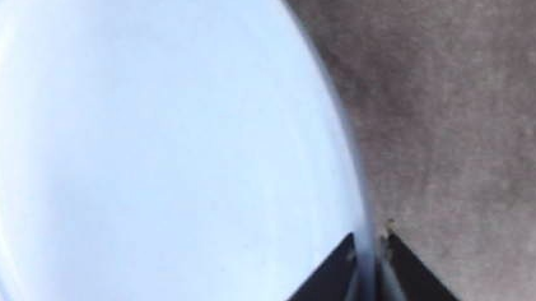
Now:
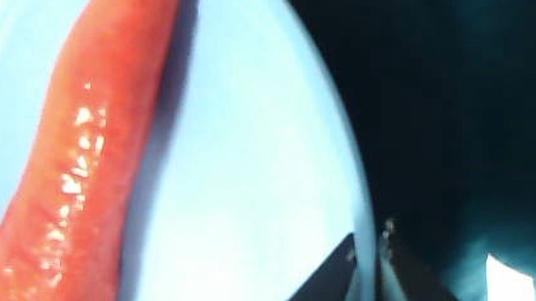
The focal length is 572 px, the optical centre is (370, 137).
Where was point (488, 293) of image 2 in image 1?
out of view
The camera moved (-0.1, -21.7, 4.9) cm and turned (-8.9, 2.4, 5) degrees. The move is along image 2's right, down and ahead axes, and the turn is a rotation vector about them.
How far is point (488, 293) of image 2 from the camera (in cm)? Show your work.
Same point in image 1: out of view, so can't triangulate
Depth ≈ 15.4 cm
